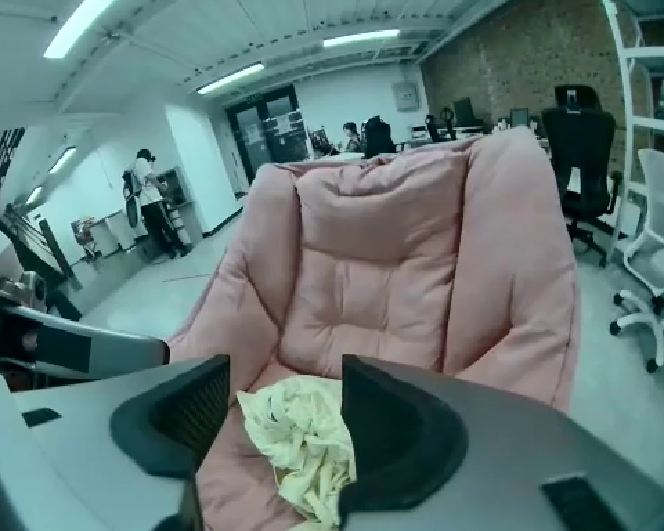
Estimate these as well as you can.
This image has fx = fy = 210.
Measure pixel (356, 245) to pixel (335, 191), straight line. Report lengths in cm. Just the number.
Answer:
12
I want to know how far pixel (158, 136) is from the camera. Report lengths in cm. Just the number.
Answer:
224
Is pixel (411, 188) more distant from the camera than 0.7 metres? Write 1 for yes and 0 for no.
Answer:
0
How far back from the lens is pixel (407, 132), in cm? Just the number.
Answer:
427
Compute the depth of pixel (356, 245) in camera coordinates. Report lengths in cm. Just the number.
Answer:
44
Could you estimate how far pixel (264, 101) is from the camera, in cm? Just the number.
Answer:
371
